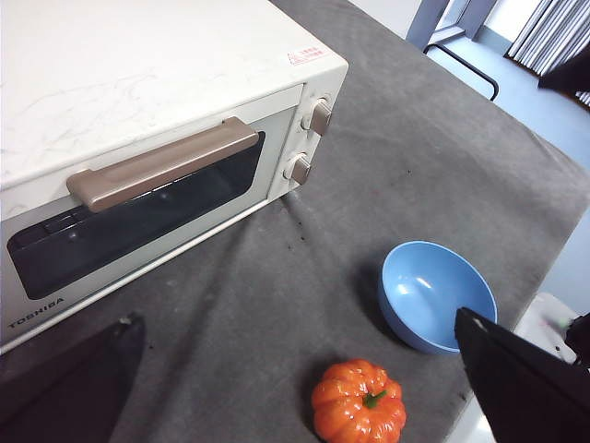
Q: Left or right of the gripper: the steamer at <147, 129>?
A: left
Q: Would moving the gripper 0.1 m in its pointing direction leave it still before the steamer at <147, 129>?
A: Yes
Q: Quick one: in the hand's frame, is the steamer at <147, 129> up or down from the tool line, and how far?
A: Up 0.031 m
